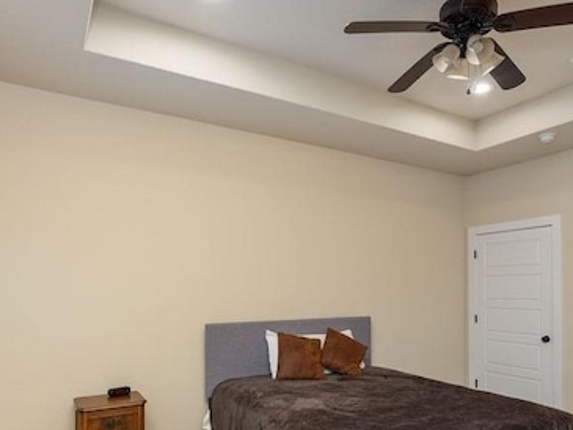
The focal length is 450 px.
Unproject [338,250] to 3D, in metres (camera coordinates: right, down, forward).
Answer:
(0.51, 0.36, 4.27)

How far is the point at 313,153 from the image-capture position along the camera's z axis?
4273 millimetres

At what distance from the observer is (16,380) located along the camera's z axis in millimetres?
2914

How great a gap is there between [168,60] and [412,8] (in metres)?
1.50

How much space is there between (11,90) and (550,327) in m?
4.81

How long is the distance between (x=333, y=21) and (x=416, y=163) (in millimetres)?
2299

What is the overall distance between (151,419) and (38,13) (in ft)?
8.52

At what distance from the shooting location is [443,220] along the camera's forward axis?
501 cm

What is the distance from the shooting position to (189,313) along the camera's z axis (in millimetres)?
3491

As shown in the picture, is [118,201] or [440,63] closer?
[440,63]

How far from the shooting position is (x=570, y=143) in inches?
158

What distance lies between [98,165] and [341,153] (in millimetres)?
2163

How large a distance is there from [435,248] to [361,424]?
3060 mm

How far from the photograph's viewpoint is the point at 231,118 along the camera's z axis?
368 cm

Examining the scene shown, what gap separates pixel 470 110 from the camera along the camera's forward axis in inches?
164

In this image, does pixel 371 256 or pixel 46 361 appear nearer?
pixel 46 361

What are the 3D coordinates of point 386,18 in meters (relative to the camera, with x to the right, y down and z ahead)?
(0.63, -1.17, 2.86)

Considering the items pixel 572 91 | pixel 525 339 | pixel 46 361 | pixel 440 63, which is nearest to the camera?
pixel 440 63

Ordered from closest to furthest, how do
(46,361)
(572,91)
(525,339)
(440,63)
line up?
(440,63) → (46,361) → (572,91) → (525,339)

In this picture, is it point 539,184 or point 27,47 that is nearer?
point 27,47

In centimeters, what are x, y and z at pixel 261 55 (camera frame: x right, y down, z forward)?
(-15, -107, 331)

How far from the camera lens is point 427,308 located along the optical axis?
471 centimetres

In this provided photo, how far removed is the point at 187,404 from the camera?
3.35 metres
